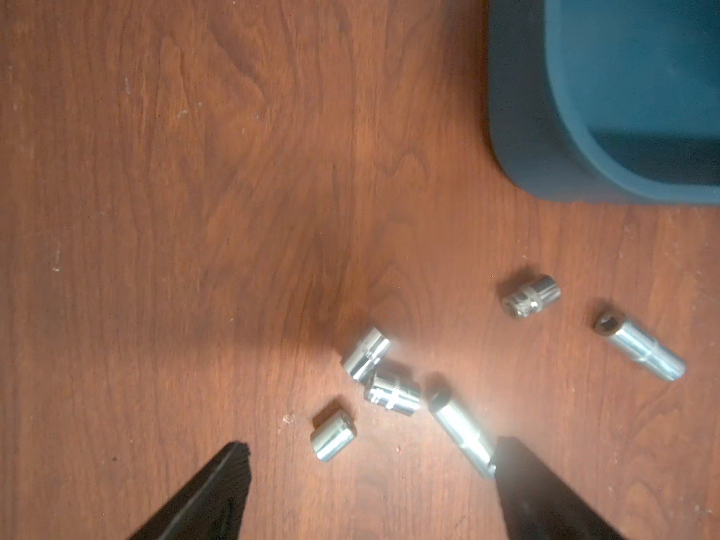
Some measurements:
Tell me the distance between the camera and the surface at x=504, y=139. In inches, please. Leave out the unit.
5.6

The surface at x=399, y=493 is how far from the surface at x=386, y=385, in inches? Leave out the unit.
2.7

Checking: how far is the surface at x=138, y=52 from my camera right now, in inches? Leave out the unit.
6.1

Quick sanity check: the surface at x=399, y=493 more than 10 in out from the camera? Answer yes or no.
no

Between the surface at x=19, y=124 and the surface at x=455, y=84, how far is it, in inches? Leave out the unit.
8.5

